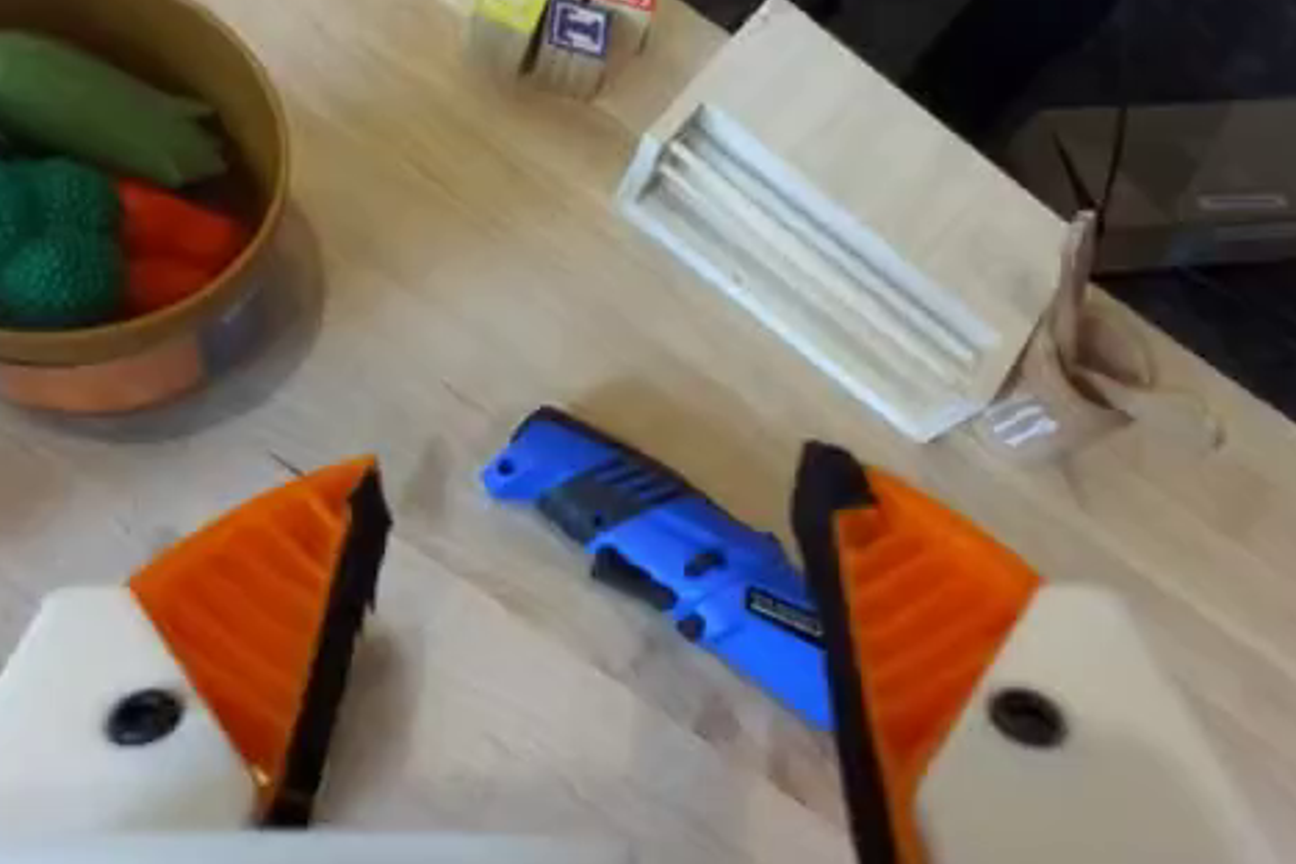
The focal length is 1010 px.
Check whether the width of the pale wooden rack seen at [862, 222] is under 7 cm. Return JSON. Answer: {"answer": false}
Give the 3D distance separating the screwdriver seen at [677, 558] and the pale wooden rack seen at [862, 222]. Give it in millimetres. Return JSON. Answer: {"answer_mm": 191}
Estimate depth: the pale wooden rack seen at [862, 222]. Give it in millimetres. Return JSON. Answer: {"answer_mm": 474}
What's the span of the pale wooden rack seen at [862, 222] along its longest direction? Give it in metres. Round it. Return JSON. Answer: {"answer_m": 0.20}
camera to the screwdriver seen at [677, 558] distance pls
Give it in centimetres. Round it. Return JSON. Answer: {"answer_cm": 40}
